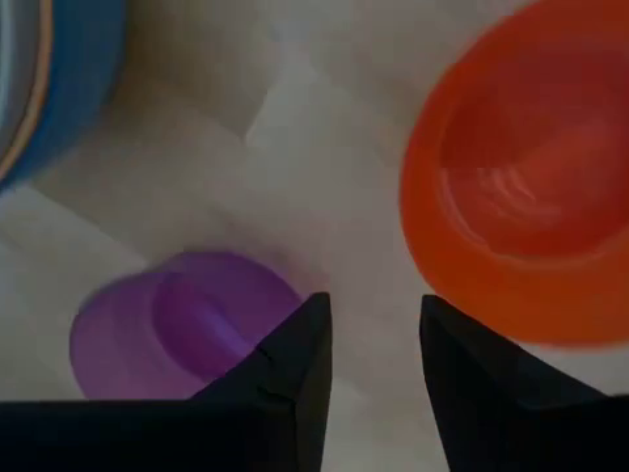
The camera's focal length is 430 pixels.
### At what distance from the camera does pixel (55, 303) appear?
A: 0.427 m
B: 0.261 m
B: 0.261 m

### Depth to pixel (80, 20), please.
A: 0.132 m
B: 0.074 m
A: 0.132 m

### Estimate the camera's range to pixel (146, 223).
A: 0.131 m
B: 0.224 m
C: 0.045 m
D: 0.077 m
B: 0.224 m

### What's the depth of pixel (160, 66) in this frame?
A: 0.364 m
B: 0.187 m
B: 0.187 m

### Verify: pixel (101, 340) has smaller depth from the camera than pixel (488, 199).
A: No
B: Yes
A: No

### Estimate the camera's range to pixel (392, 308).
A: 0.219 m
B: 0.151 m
A: 0.219 m

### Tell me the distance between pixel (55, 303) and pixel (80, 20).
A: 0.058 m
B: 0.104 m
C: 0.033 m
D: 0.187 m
D: 0.187 m

